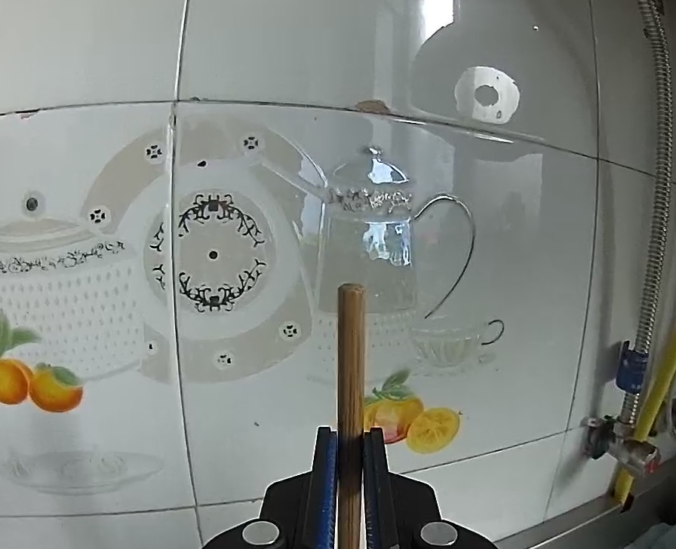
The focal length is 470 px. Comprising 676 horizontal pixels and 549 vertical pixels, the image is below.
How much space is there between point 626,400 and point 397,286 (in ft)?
0.873

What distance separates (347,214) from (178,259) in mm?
102

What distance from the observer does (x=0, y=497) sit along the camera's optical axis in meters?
0.219

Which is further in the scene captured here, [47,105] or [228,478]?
[228,478]

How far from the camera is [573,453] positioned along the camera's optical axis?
0.393 meters

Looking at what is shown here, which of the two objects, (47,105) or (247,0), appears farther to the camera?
(247,0)

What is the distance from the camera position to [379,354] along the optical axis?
0.300 m

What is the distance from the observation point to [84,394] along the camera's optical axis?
9.31 inches

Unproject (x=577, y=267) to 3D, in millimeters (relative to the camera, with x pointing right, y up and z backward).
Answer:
(200, 10, -354)

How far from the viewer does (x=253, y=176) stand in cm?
25.7

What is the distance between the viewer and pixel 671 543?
0.427 m

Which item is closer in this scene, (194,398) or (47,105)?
(47,105)

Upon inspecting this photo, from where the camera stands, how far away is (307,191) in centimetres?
26.8

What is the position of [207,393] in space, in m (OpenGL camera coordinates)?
(-0.078, -0.070, -0.264)

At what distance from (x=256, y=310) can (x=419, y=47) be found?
200 millimetres

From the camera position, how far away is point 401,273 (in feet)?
0.975

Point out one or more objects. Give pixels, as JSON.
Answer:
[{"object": "slotted spatula", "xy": [350, 407]}]

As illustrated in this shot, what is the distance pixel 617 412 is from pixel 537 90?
32.9 centimetres
